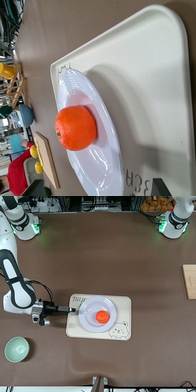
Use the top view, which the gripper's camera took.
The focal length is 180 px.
Before I do anything, I need to know how wide the orange at (75, 128) is.
=> 0.065 m.
